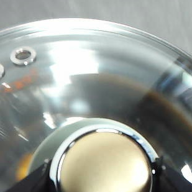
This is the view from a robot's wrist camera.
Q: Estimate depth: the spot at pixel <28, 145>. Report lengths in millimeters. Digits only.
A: 180
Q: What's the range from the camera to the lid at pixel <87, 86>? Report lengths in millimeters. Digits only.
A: 195
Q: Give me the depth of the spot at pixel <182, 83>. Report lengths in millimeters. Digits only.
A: 193
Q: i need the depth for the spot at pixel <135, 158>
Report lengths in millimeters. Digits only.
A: 113
